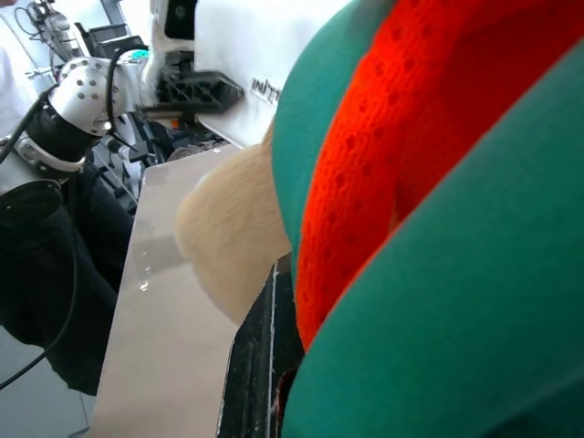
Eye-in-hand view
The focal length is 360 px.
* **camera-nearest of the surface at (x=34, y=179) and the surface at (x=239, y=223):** The surface at (x=239, y=223).
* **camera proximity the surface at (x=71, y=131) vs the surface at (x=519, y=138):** The surface at (x=519, y=138).
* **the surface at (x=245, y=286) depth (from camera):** 0.101 metres.
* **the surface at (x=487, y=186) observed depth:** 0.049 metres.
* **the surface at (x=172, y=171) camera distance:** 0.721 metres.
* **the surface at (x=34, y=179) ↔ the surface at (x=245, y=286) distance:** 0.316 metres.
